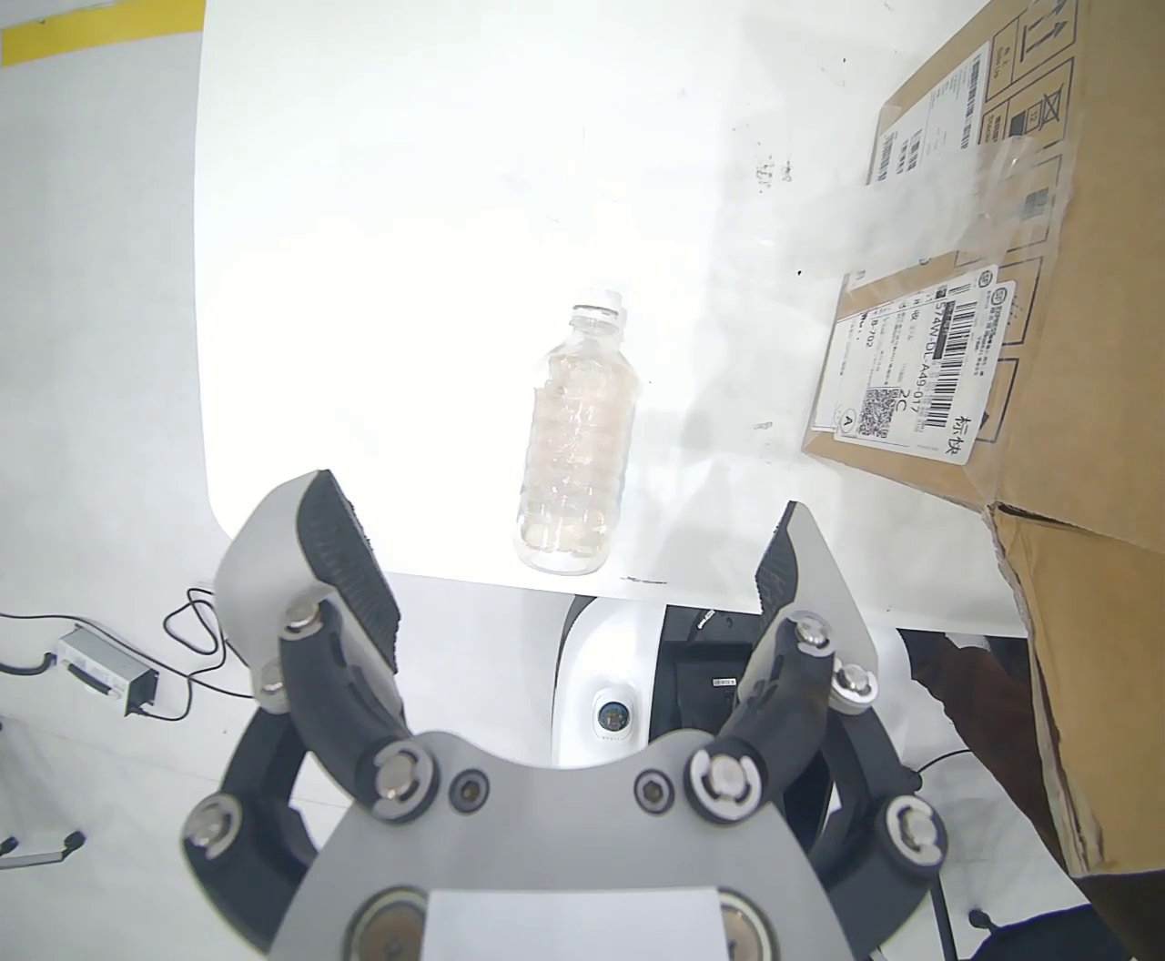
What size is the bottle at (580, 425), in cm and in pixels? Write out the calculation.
Physical span ≈ 20.0 cm
Edge pixels: (557, 573), (602, 292)
Apparent span = √((602 − 557)² + (573 − 292)²) = 285 px
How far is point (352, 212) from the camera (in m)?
0.30
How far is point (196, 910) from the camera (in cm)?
130.5
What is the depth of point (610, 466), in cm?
28.4
